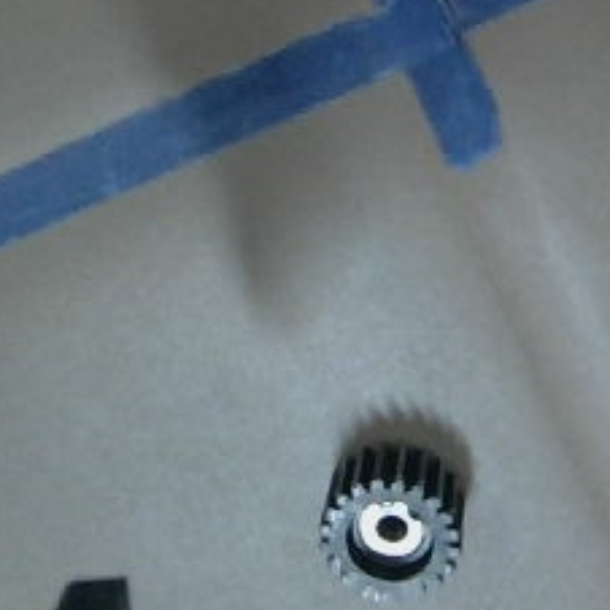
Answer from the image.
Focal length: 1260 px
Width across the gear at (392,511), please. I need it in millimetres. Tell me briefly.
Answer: Maybe 21 mm.
